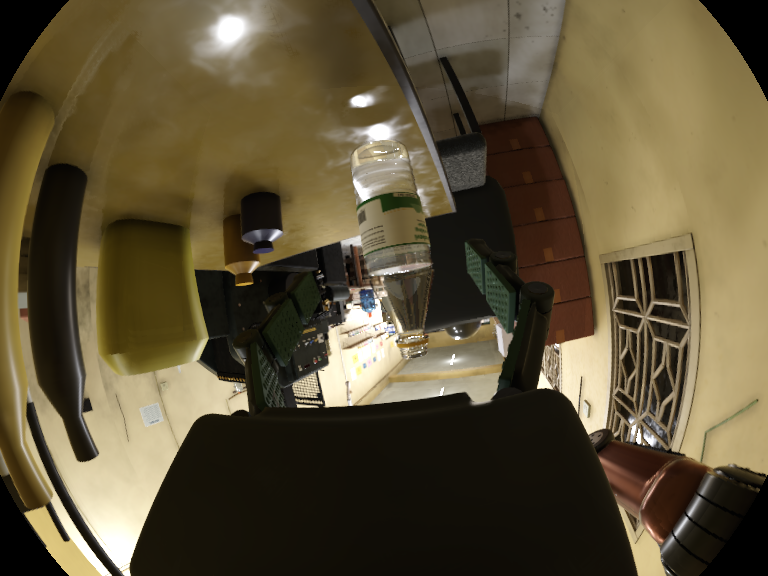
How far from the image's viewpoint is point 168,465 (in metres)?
1.66

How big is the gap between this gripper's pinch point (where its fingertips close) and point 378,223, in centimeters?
6.9

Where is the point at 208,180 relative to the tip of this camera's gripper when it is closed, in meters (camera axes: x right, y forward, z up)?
(-0.191, 0.044, 0.108)

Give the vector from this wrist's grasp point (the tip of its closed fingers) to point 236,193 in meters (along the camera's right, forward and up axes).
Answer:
(-0.182, 0.092, 0.108)

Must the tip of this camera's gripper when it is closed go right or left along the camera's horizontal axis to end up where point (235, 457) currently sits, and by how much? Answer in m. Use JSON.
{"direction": "left", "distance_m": 0.034}

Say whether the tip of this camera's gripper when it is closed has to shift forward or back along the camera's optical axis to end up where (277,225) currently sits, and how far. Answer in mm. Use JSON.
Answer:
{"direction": "forward", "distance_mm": 121}

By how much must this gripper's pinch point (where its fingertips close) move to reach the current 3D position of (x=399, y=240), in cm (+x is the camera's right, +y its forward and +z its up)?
(1.0, 4.4, 3.3)

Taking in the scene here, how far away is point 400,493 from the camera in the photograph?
30mm

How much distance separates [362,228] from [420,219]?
0.177 feet

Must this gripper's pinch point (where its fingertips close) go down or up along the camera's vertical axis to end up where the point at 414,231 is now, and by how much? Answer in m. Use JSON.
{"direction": "up", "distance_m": 0.042}

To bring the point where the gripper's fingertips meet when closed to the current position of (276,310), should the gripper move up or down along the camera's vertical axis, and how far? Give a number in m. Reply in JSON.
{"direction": "down", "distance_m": 0.019}

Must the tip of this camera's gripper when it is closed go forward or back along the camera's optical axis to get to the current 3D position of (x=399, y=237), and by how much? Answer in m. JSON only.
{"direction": "forward", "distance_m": 0.045}

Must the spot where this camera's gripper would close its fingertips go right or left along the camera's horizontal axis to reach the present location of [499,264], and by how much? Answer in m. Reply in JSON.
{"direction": "right", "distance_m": 0.059}

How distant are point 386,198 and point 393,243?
0.04m

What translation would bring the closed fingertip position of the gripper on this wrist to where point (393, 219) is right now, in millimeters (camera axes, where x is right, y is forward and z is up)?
(5, 45, 52)

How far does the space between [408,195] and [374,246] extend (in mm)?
56

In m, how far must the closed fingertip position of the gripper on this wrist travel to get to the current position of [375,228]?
0.07

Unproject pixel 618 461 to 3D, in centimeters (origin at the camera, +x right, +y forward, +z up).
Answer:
(36.0, 21.0, -26.7)

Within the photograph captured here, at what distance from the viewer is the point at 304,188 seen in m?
0.30

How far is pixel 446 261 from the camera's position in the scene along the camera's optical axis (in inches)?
41.12
